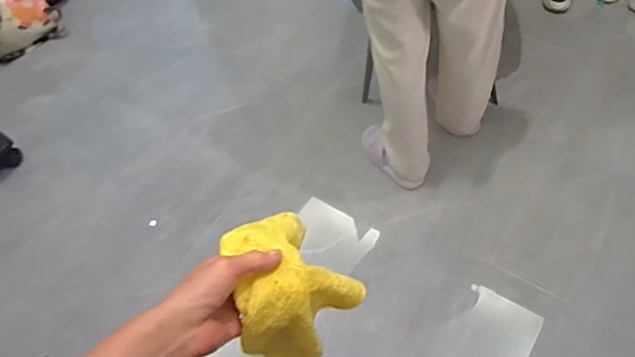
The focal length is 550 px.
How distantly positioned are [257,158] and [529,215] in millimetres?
881

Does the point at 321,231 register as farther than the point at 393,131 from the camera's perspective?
Yes

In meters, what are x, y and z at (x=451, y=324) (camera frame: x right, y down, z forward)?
(0.374, 0.407, 1.520)

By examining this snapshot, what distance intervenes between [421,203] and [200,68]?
39.48 inches

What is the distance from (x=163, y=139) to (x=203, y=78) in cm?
28.5

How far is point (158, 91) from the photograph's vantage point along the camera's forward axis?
2.101 metres

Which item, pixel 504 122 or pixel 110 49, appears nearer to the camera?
pixel 504 122

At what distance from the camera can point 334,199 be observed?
5.508ft

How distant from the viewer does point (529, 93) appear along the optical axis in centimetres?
187.4

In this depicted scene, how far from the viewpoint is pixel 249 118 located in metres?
1.957

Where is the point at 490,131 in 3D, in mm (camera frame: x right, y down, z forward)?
(569, -155, 1731)

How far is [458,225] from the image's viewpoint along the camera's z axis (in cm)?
158.0

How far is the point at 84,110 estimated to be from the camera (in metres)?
2.089

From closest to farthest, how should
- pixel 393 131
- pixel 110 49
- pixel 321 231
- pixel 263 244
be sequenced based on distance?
pixel 263 244 < pixel 393 131 < pixel 321 231 < pixel 110 49

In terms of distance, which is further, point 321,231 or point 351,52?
point 351,52

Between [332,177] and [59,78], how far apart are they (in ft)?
3.718

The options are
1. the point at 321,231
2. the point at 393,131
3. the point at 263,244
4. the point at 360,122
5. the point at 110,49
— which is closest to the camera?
the point at 263,244

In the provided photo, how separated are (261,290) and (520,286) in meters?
1.163

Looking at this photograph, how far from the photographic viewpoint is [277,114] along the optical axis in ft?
6.373

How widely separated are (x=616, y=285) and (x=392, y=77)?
0.865 m

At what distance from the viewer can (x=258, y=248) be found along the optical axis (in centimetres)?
55.0

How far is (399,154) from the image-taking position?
60.49 inches

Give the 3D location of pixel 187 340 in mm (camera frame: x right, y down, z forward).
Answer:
(-100, 129, 482)
